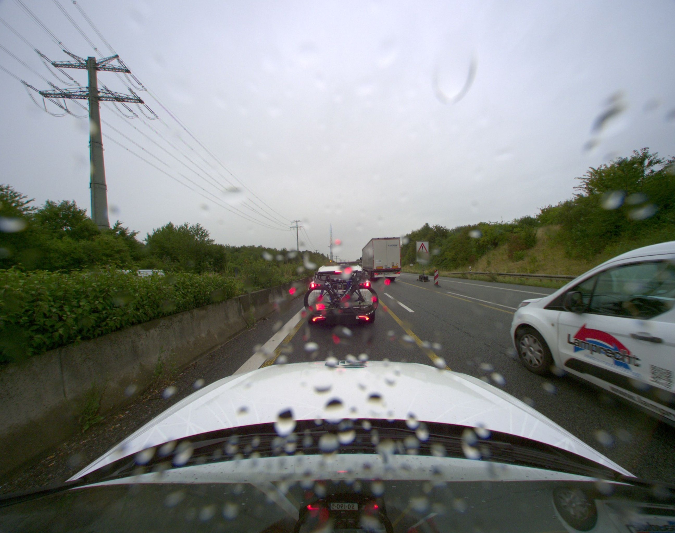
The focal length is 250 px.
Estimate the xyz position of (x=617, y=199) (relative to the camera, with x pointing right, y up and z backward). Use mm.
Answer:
(20186, 4728, -18502)

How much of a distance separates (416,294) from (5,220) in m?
28.5

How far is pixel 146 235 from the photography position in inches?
1838

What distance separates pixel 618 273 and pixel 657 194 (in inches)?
1033

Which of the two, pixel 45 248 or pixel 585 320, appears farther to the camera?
pixel 45 248

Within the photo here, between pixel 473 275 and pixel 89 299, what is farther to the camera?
pixel 473 275

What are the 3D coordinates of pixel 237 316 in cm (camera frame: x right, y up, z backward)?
(-254, -123, -613)

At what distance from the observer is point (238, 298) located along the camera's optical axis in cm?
629

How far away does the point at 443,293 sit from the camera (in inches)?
528

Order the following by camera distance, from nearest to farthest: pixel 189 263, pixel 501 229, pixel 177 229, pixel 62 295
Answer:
pixel 62 295 → pixel 501 229 → pixel 189 263 → pixel 177 229

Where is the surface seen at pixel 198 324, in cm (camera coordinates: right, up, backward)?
(-260, -107, -456)

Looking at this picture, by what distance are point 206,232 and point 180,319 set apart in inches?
1729

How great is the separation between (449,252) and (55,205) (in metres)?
53.4

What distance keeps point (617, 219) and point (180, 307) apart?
2869cm

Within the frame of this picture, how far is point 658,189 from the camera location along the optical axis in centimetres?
1734

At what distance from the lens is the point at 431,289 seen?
1561 centimetres

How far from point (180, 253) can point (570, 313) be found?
46.0 metres

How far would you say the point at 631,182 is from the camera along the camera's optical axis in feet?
59.2

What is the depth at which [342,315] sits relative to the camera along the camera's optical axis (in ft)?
18.1

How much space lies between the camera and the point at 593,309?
250 cm

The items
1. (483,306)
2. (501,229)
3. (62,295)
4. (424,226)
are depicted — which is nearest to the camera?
(62,295)

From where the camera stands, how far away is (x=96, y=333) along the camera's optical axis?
273 centimetres

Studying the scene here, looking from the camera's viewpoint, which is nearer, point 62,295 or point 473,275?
point 62,295
